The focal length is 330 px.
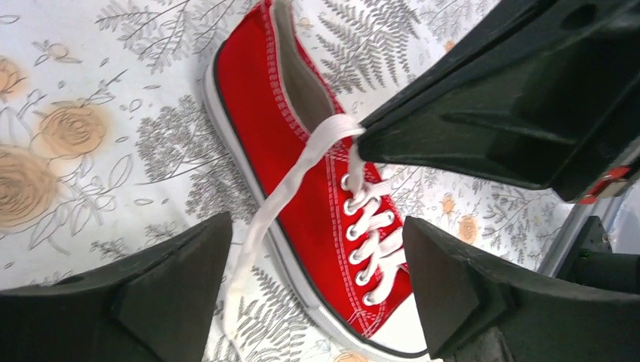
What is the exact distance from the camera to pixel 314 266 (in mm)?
197

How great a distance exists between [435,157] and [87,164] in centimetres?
17.7

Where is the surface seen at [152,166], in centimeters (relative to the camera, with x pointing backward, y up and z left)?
(-18.9, 1.1, 9.9)

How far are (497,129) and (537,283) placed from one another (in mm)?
66

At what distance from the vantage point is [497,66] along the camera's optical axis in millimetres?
104

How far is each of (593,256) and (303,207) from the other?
0.437m

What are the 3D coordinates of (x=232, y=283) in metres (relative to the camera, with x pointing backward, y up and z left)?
(-0.204, -0.062, 0.056)

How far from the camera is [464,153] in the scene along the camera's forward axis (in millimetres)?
133

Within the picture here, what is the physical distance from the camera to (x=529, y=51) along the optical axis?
0.325 feet

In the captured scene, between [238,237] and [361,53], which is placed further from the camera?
[361,53]

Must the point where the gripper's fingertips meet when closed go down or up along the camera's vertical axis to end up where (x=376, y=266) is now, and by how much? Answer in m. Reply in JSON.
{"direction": "down", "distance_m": 0.032}

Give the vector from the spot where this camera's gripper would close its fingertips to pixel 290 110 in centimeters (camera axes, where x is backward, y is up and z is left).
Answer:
(-2.0, 5.7, 1.4)

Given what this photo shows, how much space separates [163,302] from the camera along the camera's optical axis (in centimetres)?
8.7

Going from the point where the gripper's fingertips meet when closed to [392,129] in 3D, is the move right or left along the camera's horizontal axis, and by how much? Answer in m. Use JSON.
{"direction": "right", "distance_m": 0.029}

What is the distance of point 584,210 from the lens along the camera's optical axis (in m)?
0.473

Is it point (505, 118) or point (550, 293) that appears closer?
point (550, 293)

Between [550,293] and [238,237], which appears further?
[238,237]

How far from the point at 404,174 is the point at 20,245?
0.865 feet

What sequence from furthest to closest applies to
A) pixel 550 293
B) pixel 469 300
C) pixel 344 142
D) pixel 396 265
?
pixel 396 265
pixel 344 142
pixel 469 300
pixel 550 293

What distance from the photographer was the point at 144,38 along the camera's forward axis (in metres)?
0.196

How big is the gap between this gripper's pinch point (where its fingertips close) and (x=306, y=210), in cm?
3.8

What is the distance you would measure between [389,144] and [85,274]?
10.5cm

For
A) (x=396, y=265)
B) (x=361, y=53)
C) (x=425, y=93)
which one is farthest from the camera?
(x=361, y=53)

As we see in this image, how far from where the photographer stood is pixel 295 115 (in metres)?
0.169

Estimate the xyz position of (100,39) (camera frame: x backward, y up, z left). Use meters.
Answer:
(-0.184, 0.083, 0.126)

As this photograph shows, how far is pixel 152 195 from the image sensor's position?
18.7 centimetres

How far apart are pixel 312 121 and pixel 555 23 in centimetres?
11.1
